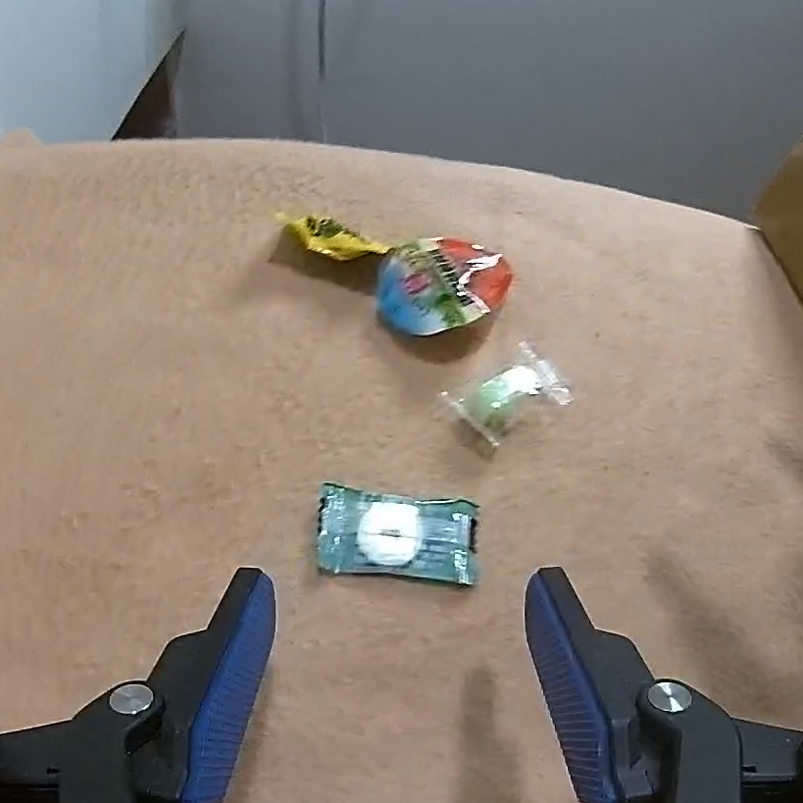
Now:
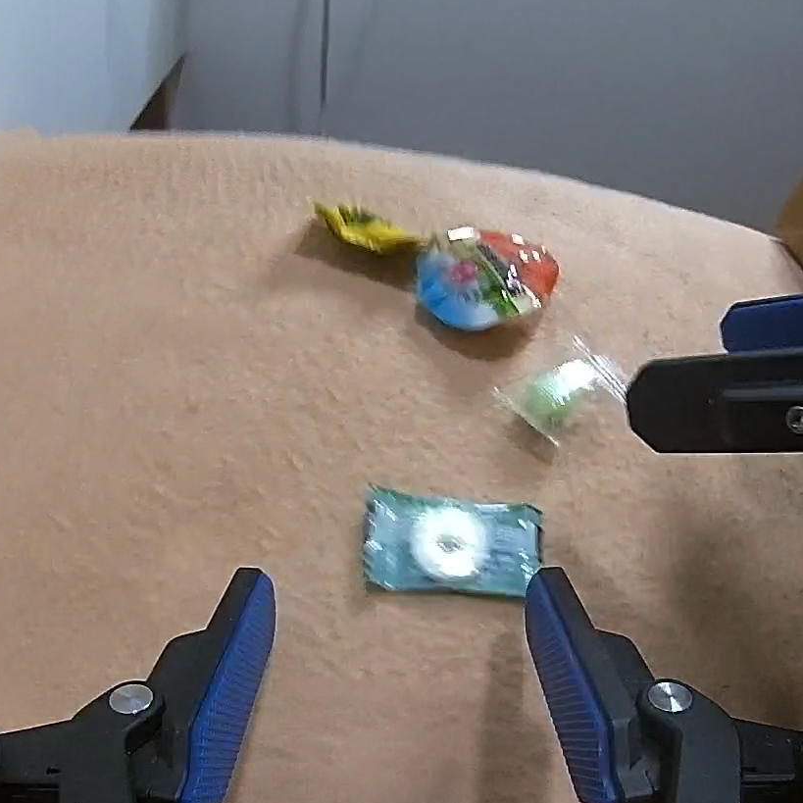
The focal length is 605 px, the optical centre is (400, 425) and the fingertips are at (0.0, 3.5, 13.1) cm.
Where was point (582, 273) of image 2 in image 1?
[540, 272]
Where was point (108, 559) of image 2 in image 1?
[100, 550]
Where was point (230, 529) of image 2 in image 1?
[208, 521]
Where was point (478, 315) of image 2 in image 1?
[430, 323]
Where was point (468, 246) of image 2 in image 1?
[424, 256]
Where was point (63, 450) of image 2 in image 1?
[59, 453]
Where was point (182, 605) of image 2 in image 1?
[166, 588]
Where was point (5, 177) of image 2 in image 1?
[3, 190]
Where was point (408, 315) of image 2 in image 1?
[369, 320]
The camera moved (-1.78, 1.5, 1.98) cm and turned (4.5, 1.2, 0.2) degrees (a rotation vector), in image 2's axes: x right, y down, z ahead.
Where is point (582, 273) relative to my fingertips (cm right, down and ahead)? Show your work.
In image 1: (540, 272)
Lens distortion: too large to triangulate
Depth ≈ 21.4 cm
Right of the camera ≈ 6.8 cm
Down from the camera ≈ -5.7 cm
Offset = (right, down, depth) - fingertips = (6.8, -5.7, 21.4) - (0.0, 3.5, 13.1) = (6.8, -9.2, 8.3) cm
Would the fingertips close on that exact spot? no
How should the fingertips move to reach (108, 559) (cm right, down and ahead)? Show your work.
In image 1: (100, 550)
Lens distortion: large, but it has little effect on this depth
Without the rotation = (100, 550) rotated by (-4.5, -1.2, -0.2) degrees = (78, 603)
Disparity in y = 603 - 559 = 44 px
Pixels from centre = 603 - 425 = 178 px
Depth = (focal length * move down - pixels from centre * move ahead) / disparity = (605 * 1.5 - 178 * 1.98) / 44 = (907.5 - 352.44) / 44 = 555.06 / 44 = 12.6 cm
Right of the camera ≈ -6.8 cm
Down from the camera ≈ 3.1 cm
Offset = (right, down, depth) - fingertips = (-6.8, 3.1, 12.6) - (0.0, 3.5, 13.1) = (-6.8, -0.4, -0.5) cm
Would the fingertips close on that exact spot? no
